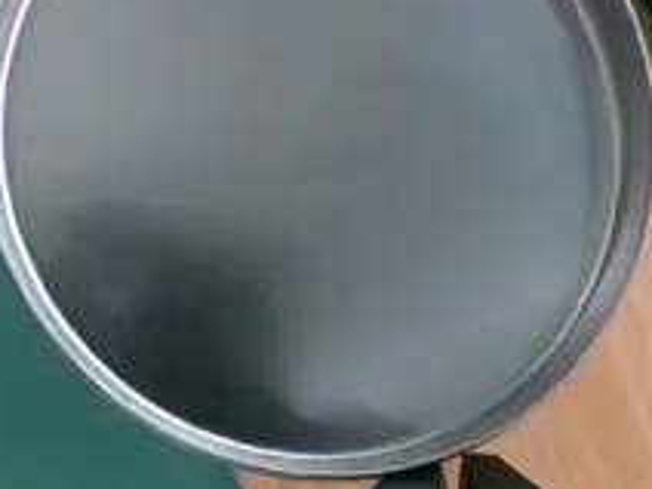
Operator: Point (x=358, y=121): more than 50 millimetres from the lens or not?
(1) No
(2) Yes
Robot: 2
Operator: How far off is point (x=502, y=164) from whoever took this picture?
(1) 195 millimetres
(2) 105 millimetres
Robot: 2
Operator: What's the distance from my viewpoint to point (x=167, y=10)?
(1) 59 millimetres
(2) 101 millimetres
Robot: 2
